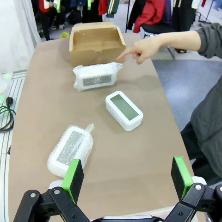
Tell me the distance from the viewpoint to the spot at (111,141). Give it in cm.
approx. 53.2 centimetres
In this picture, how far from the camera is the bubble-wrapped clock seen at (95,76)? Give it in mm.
approx. 605 millimetres
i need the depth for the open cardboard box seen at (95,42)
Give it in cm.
approx. 84.3 centimetres
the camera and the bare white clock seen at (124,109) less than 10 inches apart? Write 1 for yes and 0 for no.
0
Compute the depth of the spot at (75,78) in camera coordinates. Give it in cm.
approx. 69.7 centimetres
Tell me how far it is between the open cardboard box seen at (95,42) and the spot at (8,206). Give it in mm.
approx. 824 millimetres
